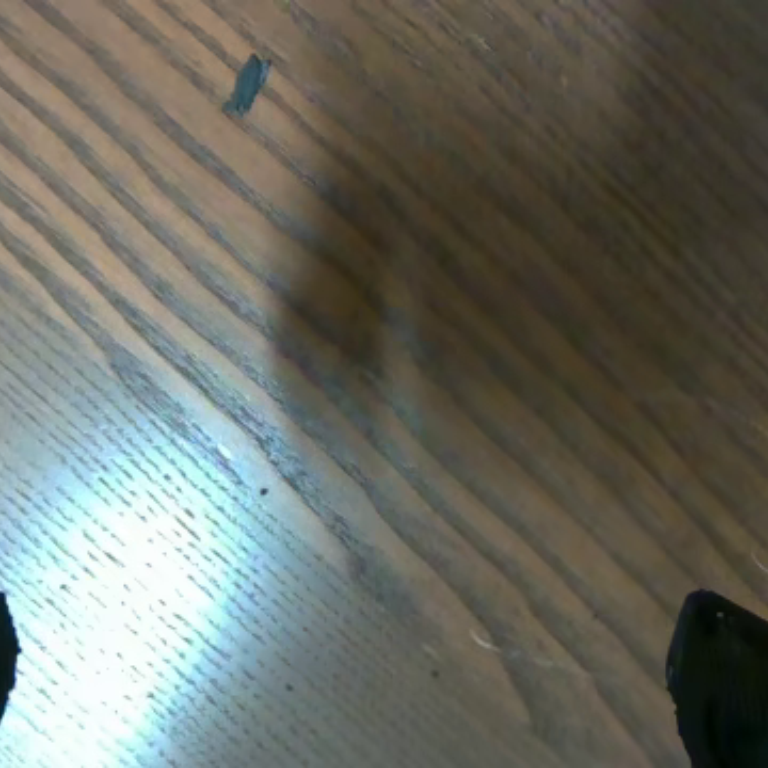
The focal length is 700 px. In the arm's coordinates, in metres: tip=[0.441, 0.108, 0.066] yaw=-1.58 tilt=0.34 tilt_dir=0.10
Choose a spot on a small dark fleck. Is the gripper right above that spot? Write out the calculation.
Small dark fleck: at (250, 82)
Spot straight below the gripper: (337, 481)
Error right in the image ~ -0.022 m
Error up in the image ~ 0.097 m
Image right, in the arm's axes = (cos(yaw), sin(yaw)) = (cos(-1.58), sin(-1.58)) = (-0.009, -1.000)
Image up, in the arm's axes = (-sin(yaw), cos(yaw)) = (1.000, -0.009)
Move = error right * image right + error up * image up = -0.022 * (-0.009, -1.000) + 0.097 * (1.000, -0.009) = (0.097, 0.021) m
Goal = tip + move = (0.441, 0.108) + (0.097, 0.021) = (0.538, 0.129) m
Distance to move = sqrt(0.097**2 + 0.021**2) = 0.099 m
Lined up (within 0.02 m)? 0.099 >= 0.02, so no
